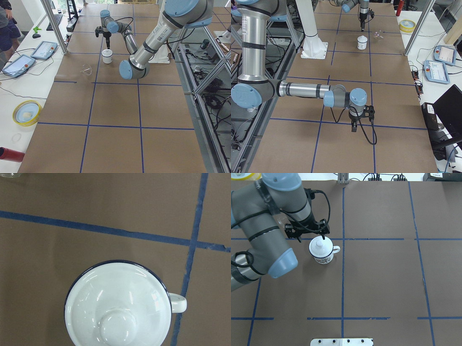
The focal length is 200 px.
Depth estimate for the knobbed lid at pixel (x=117, y=317), please. No need to be exact. 178 mm.
between the surface at (x=69, y=316) and the surface at (x=213, y=316) which is further from camera The surface at (x=213, y=316).
Give the depth of the surface at (x=180, y=230) relative to the camera. No need to be exact. 290 mm.
From where the camera stands, is the surface at (x=178, y=308) or the surface at (x=184, y=228) closer? The surface at (x=178, y=308).
depth from camera for the surface at (x=78, y=204)
No need to be exact. 289 mm.
In three-dimensional space, how far apart are the surface at (x=78, y=204) and the knobbed lid at pixel (x=117, y=317)? No need to be exact. 183 mm.
Distance between the surface at (x=213, y=316) and the surface at (x=88, y=217) please
No need to be exact. 245 mm.
Where along the depth axis is the surface at (x=88, y=217), counting from the camera? No need to be exact. 290 mm.
